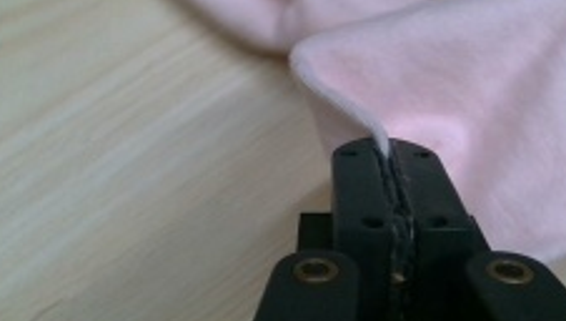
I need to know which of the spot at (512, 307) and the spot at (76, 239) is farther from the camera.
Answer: The spot at (76, 239).
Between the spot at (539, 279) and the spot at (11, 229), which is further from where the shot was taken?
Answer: The spot at (11, 229).
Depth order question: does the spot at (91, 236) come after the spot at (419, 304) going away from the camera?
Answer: Yes.
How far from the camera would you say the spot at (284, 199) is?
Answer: 15.6 cm.
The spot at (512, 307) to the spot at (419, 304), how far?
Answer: 1.7 cm.
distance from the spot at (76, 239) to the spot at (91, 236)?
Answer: 0.4 cm.
